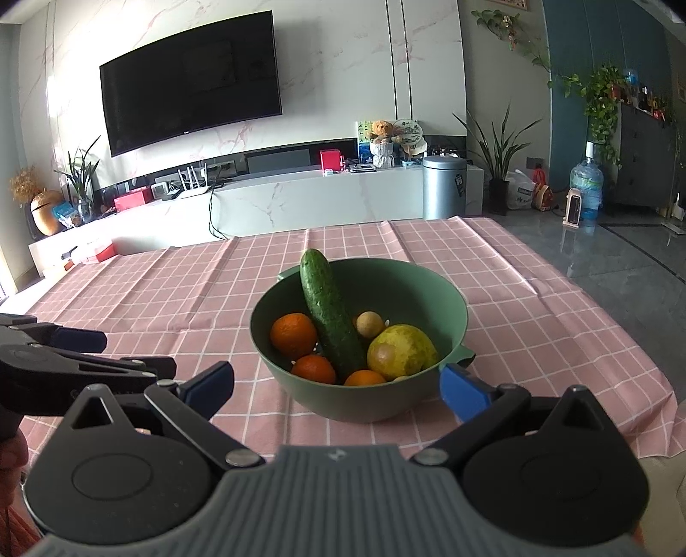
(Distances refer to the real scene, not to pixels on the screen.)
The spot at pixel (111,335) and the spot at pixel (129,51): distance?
212.3 cm

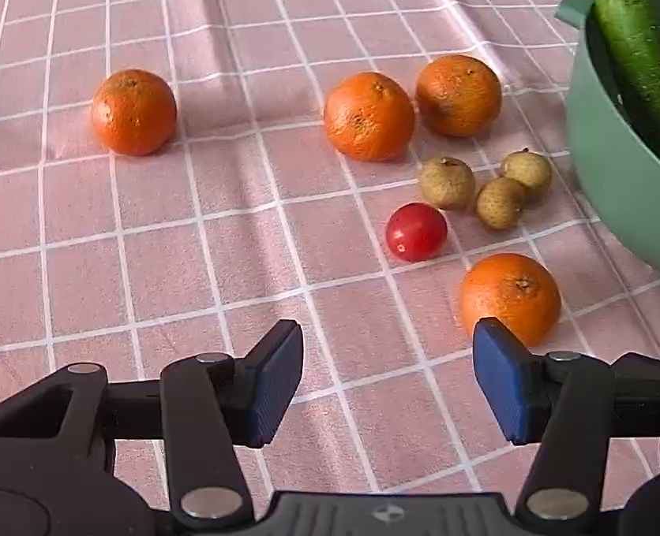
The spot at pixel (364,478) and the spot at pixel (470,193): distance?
14.1 cm

